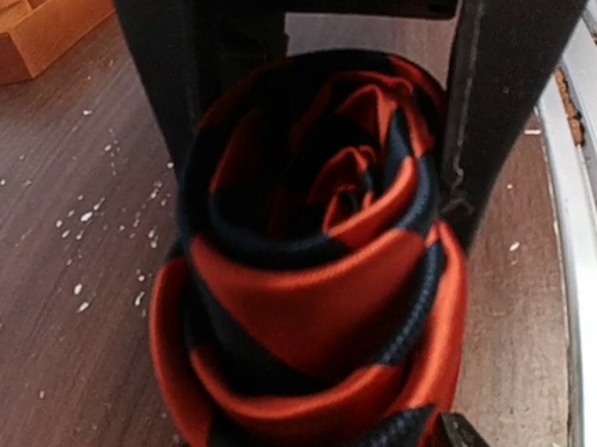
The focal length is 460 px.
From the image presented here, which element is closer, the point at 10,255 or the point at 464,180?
the point at 464,180

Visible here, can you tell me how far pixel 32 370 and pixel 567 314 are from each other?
173 millimetres

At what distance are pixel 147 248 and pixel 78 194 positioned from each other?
0.064 meters

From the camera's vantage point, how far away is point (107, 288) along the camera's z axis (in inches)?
6.21

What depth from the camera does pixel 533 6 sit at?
60 mm

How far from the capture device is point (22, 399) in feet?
0.434

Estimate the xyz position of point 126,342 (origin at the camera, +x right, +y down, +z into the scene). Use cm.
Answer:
(-5.6, 3.9, 14.0)

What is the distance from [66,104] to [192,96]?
24.1 cm

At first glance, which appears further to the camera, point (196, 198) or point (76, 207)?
point (76, 207)

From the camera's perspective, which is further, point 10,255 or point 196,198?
point 10,255

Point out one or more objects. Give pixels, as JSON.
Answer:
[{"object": "ties", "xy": [316, 270]}]

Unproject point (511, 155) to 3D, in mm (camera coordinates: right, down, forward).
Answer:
(78, -24, 155)

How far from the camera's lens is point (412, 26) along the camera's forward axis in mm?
236

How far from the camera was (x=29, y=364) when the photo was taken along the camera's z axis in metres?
0.142

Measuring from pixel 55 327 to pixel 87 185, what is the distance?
0.078 m

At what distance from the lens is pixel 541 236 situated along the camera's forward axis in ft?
0.425

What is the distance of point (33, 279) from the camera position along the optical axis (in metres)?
0.170

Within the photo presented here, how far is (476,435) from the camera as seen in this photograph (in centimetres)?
7.9
